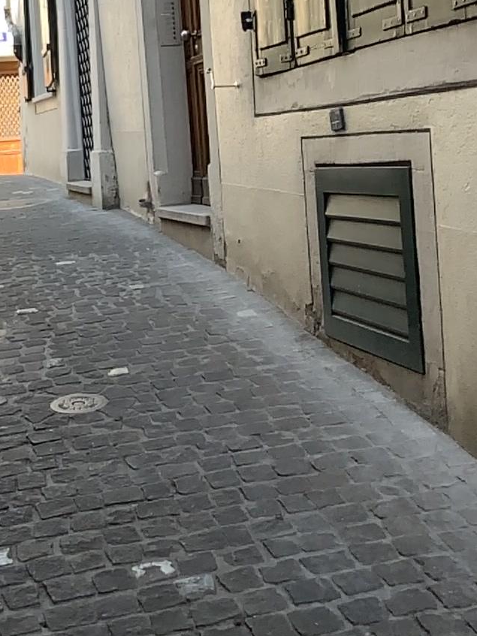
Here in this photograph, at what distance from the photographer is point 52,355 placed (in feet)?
14.8

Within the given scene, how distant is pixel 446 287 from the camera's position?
344cm

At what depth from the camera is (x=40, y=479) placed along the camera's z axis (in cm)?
339

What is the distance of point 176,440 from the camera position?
3.64 m

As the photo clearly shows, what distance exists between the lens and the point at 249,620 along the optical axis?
2632 millimetres

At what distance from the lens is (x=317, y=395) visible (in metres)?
3.97

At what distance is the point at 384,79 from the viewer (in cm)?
370

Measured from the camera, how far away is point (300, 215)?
4674 mm

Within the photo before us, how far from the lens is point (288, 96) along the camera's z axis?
4.60 m
